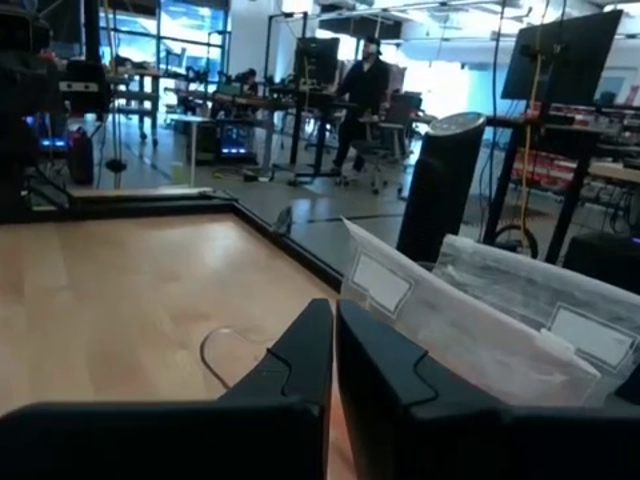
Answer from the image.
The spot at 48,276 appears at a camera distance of 0.48 m.
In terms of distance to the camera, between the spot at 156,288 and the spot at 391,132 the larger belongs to the spot at 391,132.
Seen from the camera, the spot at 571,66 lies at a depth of 2.21 m.
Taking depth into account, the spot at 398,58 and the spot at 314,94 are 1.65 m apart.
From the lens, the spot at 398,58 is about 5.45 m away.
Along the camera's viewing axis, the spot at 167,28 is 4.84 m out.
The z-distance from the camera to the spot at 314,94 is 4.43 m.
